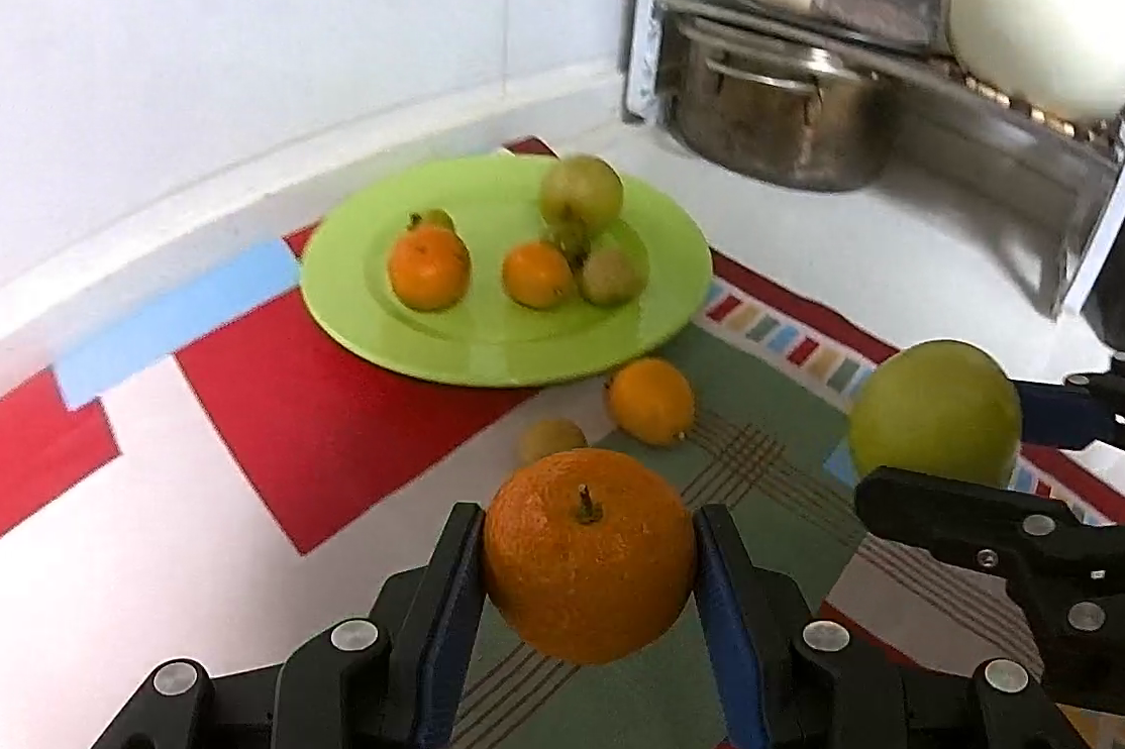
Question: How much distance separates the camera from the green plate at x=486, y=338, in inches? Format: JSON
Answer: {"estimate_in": 11.5}

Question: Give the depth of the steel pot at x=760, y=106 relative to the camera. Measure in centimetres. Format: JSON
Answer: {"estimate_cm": 41.9}

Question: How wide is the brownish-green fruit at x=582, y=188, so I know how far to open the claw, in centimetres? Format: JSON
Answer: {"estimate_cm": 4.5}

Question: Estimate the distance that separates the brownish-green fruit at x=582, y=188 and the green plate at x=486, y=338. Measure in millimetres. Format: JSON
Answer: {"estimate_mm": 102}

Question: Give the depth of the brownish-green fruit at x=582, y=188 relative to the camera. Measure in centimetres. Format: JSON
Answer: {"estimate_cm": 33.0}

